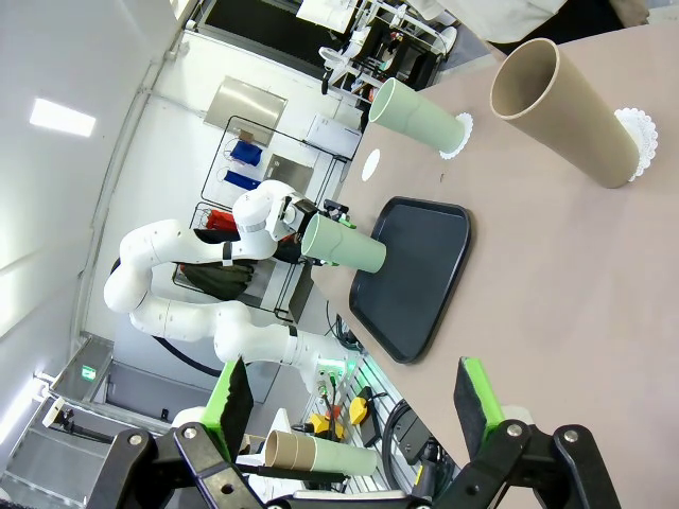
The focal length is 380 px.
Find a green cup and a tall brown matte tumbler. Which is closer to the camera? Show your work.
Green cup: pixel (329, 241), depth ≈ 72.2 cm
Tall brown matte tumbler: pixel (528, 82), depth ≈ 30.7 cm
Depths: 30.7 < 72.2
Answer: tall brown matte tumbler
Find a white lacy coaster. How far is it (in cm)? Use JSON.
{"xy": [634, 121], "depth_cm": 30.7}
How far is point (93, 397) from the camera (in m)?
3.46
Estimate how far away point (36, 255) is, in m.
2.50
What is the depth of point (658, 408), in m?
0.22
